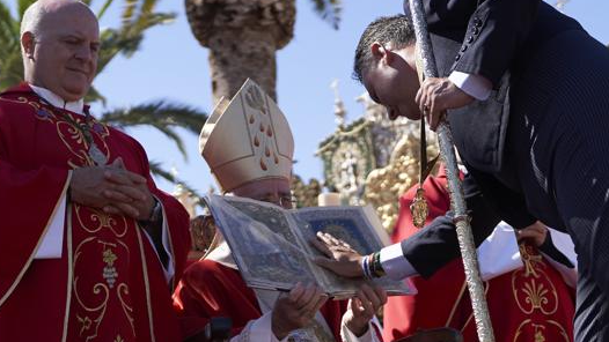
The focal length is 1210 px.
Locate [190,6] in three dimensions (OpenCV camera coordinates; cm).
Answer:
(-107, -155, 1138)

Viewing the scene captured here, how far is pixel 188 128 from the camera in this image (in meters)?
14.7

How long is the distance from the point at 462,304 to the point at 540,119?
2799 millimetres

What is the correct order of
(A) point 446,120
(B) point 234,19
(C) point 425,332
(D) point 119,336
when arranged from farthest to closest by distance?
1. (B) point 234,19
2. (C) point 425,332
3. (D) point 119,336
4. (A) point 446,120

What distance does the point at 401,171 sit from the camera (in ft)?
34.8

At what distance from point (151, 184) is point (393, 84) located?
150 centimetres

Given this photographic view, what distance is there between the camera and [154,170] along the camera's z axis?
49.1 ft

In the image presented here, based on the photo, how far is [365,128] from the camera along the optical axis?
1958 centimetres

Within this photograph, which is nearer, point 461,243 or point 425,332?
point 461,243

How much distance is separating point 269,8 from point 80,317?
692 centimetres

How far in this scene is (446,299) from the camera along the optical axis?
611 cm

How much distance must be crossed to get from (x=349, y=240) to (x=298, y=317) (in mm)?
432

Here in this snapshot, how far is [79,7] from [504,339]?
2.63 metres

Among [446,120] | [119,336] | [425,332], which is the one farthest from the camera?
[425,332]

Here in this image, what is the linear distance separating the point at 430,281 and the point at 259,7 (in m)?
5.49

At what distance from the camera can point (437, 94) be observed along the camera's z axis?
11.9 ft

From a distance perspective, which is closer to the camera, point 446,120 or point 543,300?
point 446,120

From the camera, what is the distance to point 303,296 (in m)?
4.86

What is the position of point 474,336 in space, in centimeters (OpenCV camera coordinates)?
(84, 82, 604)

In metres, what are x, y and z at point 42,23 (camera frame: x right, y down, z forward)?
(-1.12, -0.63, 5.17)

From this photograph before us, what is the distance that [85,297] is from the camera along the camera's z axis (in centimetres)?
461

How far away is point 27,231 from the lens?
4.52 m
